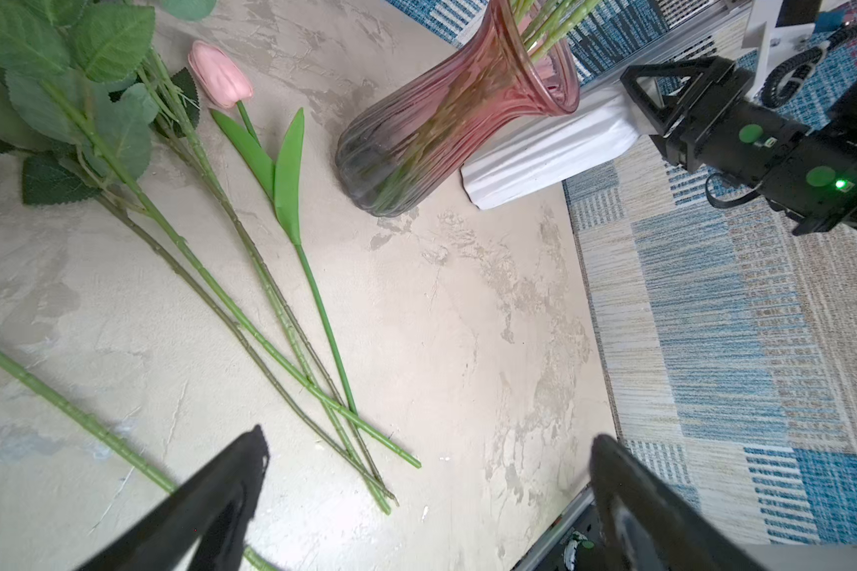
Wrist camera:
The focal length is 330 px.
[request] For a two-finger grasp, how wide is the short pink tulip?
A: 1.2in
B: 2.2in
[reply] A
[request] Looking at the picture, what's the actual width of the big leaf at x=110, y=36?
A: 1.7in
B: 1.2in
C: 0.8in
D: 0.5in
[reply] A
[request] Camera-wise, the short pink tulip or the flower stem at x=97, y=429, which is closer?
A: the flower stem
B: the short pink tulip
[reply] A
